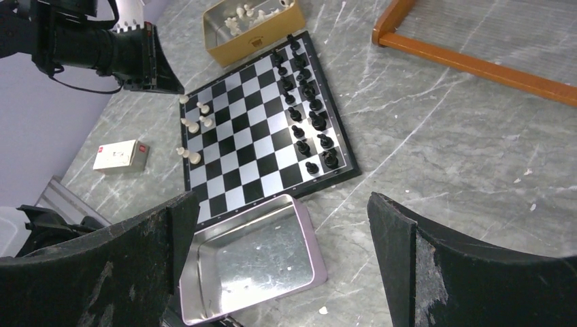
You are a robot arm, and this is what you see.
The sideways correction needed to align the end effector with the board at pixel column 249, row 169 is 2.5 inches left.
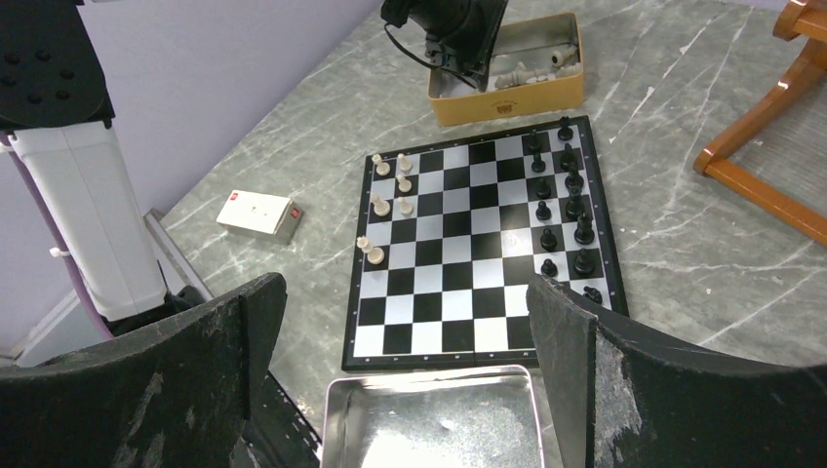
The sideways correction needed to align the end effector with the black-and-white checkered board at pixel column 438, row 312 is 0.9 inches right.
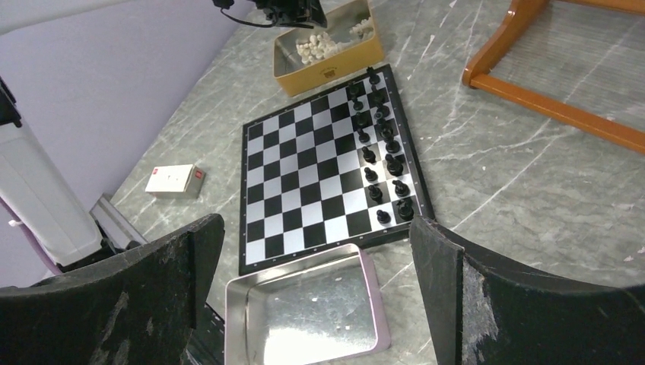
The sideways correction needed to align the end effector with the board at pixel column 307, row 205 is 1.0 inches left.
